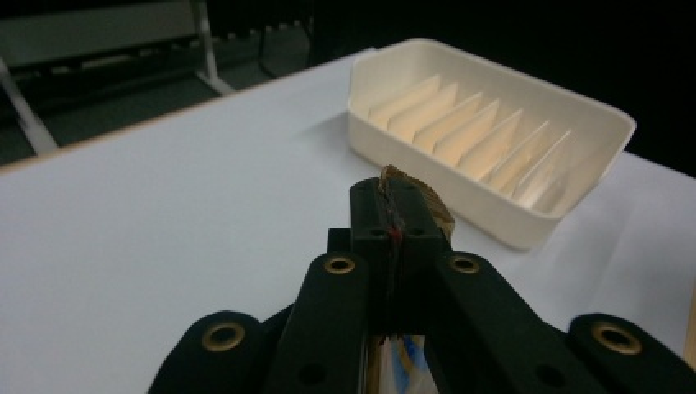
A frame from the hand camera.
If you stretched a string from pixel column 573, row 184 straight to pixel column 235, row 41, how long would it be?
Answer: 2.31 m
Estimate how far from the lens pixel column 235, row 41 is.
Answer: 2.22 m
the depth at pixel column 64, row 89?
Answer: 1.64 m
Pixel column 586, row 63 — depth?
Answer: 0.69 m
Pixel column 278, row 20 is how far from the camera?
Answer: 2.36 m
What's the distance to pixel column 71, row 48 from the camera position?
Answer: 1.35 m
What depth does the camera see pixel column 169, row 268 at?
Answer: 0.26 m
